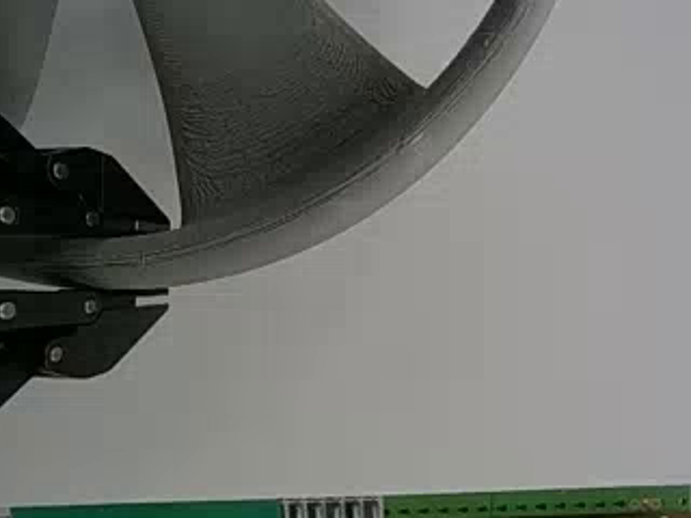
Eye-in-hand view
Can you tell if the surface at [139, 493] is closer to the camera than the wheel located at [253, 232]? No
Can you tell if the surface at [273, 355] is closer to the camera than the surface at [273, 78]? No
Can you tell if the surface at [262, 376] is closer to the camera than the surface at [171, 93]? No
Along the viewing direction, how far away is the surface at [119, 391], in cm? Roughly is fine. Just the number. 29
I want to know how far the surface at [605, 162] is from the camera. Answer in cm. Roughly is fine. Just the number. 26
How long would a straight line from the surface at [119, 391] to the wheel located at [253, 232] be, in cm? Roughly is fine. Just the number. 23
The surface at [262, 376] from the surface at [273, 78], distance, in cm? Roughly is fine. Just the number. 19
